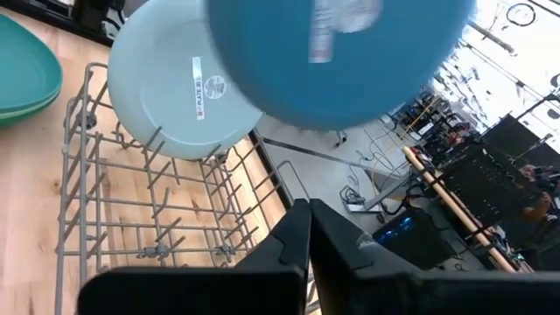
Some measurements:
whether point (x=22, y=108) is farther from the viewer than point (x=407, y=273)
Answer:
yes
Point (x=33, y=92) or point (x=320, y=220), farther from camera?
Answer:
point (x=33, y=92)
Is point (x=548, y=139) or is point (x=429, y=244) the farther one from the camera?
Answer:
point (x=548, y=139)
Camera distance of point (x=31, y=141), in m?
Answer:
0.372 metres
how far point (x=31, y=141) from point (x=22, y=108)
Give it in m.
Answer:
0.061 metres
